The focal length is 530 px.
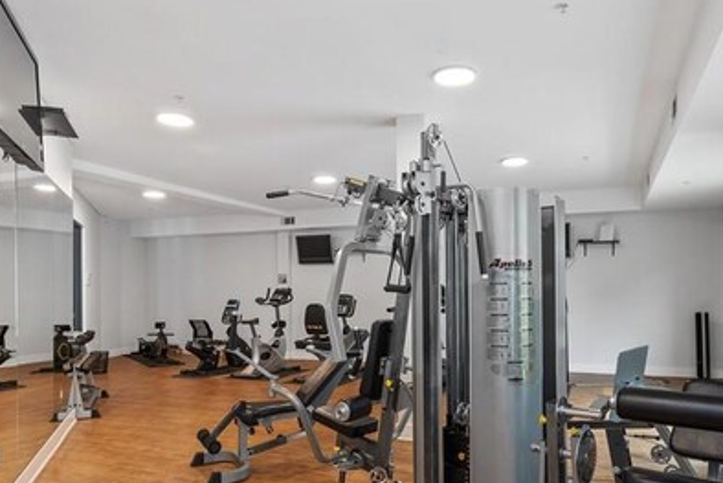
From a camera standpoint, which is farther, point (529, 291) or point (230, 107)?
point (230, 107)

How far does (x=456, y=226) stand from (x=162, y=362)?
324 inches

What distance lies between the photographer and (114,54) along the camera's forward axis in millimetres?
3429

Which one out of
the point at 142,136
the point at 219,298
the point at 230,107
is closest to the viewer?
the point at 230,107

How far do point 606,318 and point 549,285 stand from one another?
20.4 feet

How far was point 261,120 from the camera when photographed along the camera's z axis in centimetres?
467

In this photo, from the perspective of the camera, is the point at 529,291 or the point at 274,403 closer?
the point at 529,291

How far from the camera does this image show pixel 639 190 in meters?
7.36

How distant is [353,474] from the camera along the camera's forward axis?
375 centimetres

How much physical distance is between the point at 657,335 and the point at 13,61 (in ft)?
27.0

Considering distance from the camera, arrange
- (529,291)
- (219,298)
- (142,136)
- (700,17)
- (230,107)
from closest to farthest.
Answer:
1. (529,291)
2. (700,17)
3. (230,107)
4. (142,136)
5. (219,298)

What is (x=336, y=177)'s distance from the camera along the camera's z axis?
6820 mm

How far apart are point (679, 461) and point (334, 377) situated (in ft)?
7.36

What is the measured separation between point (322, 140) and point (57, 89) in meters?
2.16

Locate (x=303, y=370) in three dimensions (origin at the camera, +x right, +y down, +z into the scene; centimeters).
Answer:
(-92, 212, 852)

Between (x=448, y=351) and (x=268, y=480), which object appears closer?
(x=448, y=351)

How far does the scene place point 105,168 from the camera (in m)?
6.41

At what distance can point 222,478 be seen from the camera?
3.56 meters

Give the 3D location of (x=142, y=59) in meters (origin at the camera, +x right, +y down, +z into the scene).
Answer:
(-1.35, -1.12, 3.50)

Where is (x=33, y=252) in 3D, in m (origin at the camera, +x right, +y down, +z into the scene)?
(-2.31, 0.10, 3.92)

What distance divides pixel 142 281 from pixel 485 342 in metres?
10.3

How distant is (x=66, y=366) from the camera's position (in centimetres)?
514

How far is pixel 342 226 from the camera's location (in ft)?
31.8
